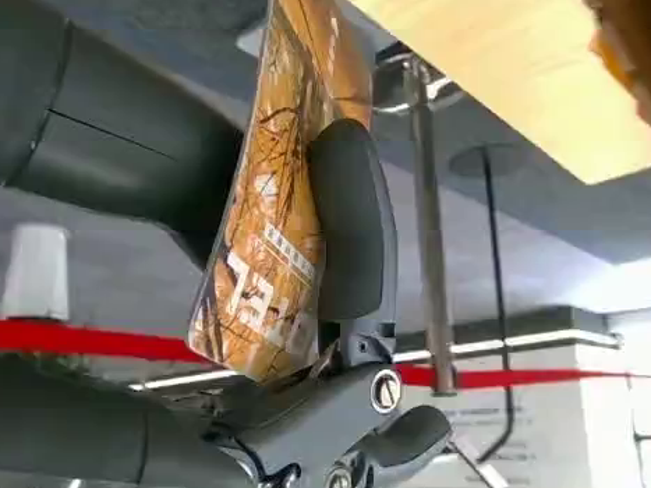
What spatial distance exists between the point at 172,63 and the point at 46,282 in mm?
1583

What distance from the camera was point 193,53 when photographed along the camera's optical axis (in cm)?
162.4

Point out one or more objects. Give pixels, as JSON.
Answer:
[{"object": "orange printed card", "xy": [269, 207]}]

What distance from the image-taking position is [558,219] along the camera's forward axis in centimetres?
289.3

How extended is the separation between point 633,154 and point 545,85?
0.528 feet

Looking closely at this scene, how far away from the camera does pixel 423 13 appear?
34.0cm

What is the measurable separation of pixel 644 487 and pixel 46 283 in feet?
14.250

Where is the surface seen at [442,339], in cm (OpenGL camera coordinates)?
(29.4, -24.1, -150.9)

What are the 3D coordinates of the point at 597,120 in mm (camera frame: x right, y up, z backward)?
(207, 94, -464)

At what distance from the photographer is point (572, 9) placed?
0.342 m

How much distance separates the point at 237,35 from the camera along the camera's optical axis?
156.3 cm

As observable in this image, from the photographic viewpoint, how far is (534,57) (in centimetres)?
38.3

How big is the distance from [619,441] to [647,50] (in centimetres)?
493.0

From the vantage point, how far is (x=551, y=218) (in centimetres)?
286.4

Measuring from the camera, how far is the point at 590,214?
111.09 inches
